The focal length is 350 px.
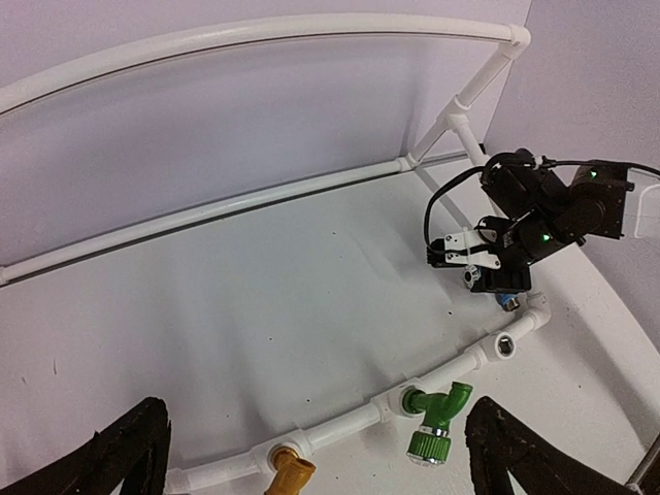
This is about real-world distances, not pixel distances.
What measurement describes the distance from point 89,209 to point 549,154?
35.97 inches

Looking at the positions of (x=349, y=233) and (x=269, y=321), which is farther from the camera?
(x=349, y=233)

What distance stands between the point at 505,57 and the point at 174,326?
0.598 meters

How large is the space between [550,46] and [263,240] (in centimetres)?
69.3

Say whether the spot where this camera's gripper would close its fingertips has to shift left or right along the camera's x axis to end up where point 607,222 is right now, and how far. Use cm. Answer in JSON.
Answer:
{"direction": "right", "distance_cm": 28.5}

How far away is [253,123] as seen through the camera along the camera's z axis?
53.4 cm

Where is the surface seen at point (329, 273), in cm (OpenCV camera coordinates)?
(1.3, 4.9, 52.6)

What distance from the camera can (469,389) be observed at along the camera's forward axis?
26.9 cm

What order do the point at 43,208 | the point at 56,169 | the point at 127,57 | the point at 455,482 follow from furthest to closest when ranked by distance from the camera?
1. the point at 43,208
2. the point at 56,169
3. the point at 455,482
4. the point at 127,57

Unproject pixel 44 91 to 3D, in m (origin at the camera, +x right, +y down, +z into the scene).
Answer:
(-0.220, -0.120, 0.203)

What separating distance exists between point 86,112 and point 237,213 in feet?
0.997

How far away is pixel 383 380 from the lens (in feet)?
1.381

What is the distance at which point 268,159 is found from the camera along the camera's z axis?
59.8cm

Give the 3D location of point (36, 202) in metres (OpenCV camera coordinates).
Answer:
(-0.467, -0.064, 0.445)

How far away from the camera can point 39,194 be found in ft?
1.442

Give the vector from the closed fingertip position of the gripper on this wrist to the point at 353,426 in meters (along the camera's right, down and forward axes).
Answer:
(0.036, 0.158, 0.267)

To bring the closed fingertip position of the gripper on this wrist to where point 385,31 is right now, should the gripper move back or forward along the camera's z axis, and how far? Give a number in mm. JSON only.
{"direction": "forward", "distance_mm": 206}

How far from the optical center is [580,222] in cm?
29.5

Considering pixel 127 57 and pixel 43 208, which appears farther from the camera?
pixel 43 208

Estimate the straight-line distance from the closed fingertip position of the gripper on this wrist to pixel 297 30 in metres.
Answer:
0.293

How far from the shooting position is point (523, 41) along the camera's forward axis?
14.13 inches

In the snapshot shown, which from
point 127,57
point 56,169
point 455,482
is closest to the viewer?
point 127,57

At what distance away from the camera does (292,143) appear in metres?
0.596

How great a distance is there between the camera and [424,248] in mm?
569

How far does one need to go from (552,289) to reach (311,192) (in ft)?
1.552

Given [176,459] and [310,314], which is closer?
[176,459]

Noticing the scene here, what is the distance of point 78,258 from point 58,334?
0.488 ft
